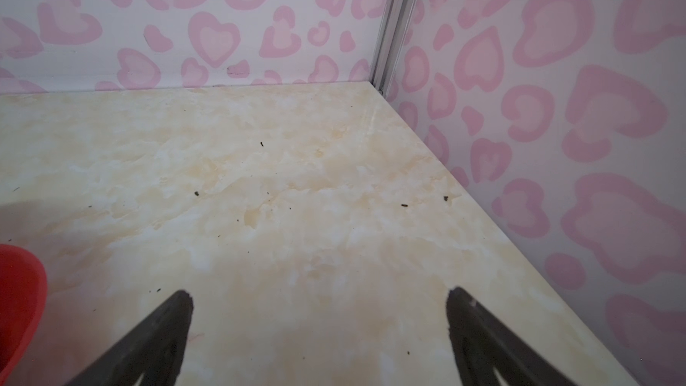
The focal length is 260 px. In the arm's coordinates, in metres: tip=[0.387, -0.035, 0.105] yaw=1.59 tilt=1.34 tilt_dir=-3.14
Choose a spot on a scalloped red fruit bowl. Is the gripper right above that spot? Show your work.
Scalloped red fruit bowl: pixel (12, 307)
Going straight down, the gripper lands at: (299, 378)
Offset right in the image ≈ -0.149 m
Offset up in the image ≈ 0.015 m
Image right, in the arm's axes = (cos(yaw), sin(yaw)) = (cos(1.59), sin(1.59)) = (-0.019, 1.000)
Image up, in the arm's axes = (-sin(yaw), cos(yaw)) = (-1.000, -0.019)
Move = offset right * image right + offset up * image up = -0.149 * (-0.019, 1.000) + 0.015 * (-1.000, -0.019) = (-0.012, -0.149) m
New position = tip + move = (0.387, -0.035) + (-0.012, -0.149) = (0.375, -0.184) m
Length of the move = sqrt((-0.012)^2 + (-0.149)^2) = 0.149 m
Lined up (within 0.02 m)? 0.149 >= 0.02, so no
